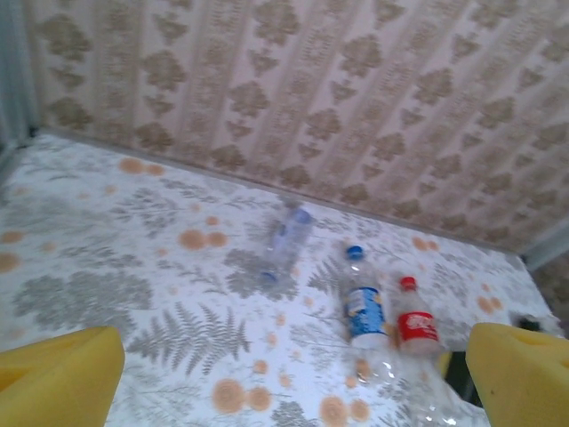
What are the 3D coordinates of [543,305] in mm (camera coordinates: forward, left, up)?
(804, -601, -215)

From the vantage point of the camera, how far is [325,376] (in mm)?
495

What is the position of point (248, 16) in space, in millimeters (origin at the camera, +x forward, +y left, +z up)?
(493, 56, 283)

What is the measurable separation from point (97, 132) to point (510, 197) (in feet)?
2.88

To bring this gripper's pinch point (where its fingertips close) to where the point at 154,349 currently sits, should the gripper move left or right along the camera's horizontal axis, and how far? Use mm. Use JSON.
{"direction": "left", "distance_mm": 170}

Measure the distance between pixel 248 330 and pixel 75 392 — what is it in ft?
1.44

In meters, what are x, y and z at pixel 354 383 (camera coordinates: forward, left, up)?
(0.504, -0.098, -0.249)

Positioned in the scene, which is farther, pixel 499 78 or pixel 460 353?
pixel 499 78

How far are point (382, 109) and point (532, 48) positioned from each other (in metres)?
0.24

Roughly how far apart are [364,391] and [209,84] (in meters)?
0.54

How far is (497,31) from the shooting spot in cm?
51.5

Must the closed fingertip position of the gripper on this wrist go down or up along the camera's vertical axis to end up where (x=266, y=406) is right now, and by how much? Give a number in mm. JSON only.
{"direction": "down", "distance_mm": 211}

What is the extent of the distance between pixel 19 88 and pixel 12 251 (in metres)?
0.28

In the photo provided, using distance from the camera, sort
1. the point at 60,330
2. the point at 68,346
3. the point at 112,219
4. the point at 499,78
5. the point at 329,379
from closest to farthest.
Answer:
the point at 68,346 → the point at 60,330 → the point at 329,379 → the point at 112,219 → the point at 499,78

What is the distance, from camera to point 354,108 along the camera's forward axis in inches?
23.92

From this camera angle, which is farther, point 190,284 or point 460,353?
point 190,284

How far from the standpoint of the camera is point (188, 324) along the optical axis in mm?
469

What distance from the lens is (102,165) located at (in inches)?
22.99

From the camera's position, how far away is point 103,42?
1.683 ft

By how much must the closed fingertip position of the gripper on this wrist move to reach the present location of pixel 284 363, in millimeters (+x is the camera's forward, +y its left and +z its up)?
(392, 5, -175)

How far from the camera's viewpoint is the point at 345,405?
1.573ft

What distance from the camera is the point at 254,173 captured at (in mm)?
714

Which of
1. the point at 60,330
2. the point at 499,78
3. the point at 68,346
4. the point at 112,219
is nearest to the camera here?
the point at 68,346

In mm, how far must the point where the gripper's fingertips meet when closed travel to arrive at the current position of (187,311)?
423

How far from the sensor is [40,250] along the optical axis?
45.7 cm

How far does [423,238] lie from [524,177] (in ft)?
0.81
